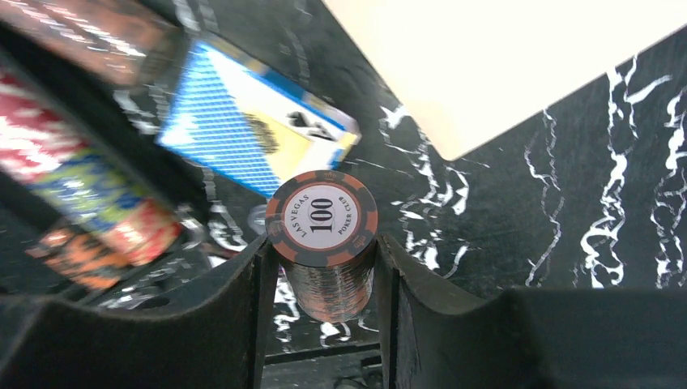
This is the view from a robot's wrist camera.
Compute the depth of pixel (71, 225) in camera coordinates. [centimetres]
20.5 centimeters.

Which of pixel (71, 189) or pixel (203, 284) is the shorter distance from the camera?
Pixel (203, 284).

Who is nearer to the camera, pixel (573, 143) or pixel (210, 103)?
Pixel (210, 103).

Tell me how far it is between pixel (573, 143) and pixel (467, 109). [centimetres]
7.8 centimeters.

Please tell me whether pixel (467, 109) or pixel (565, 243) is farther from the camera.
Pixel (565, 243).

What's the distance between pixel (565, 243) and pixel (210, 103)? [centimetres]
26.7 centimeters.

